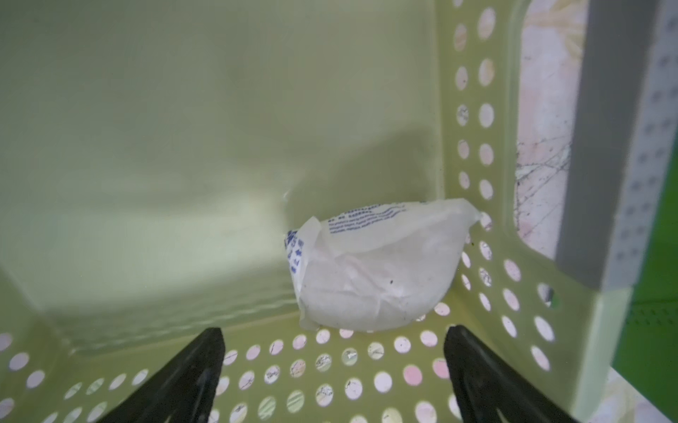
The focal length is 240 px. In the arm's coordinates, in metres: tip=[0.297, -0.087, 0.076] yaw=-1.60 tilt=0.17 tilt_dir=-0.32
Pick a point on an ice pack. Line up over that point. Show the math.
Ice pack: at (378, 271)
Spot straight below the gripper: (332, 292)
Gap right in the image ≈ 0.024 m
Gap up in the image ≈ 0.013 m
Image right, in the arm's axes = (cos(yaw), sin(yaw)) = (cos(-1.60), sin(-1.60)) = (-0.029, -1.000)
Image up, in the arm's axes = (-sin(yaw), cos(yaw)) = (1.000, -0.029)
Move = gap right * image right + gap up * image up = 0.024 * (-0.029, -1.000) + 0.013 * (1.000, -0.029) = (0.012, -0.024) m
New position = tip + move = (0.297, -0.087) + (0.012, -0.024) = (0.309, -0.111) m
Length of the move = sqrt(0.012^2 + (-0.024)^2) = 0.027 m
Lined up before moving (within 0.02 m)? 0.027 >= 0.02, so no
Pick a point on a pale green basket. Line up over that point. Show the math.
Pale green basket: at (473, 153)
Spot straight below the gripper: (332, 292)
Gap right in the image ≈ 0.065 m
Gap up in the image ≈ 0.066 m
Image right, in the arm's axes = (cos(yaw), sin(yaw)) = (cos(-1.60), sin(-1.60)) = (-0.029, -1.000)
Image up, in the arm's axes = (-sin(yaw), cos(yaw)) = (1.000, -0.029)
Move = gap right * image right + gap up * image up = 0.065 * (-0.029, -1.000) + 0.066 * (1.000, -0.029) = (0.064, -0.067) m
New position = tip + move = (0.297, -0.087) + (0.064, -0.067) = (0.361, -0.154) m
Length of the move = sqrt(0.064^2 + (-0.067)^2) = 0.093 m
Lined up before moving (within 0.02 m)? 0.093 >= 0.02, so no
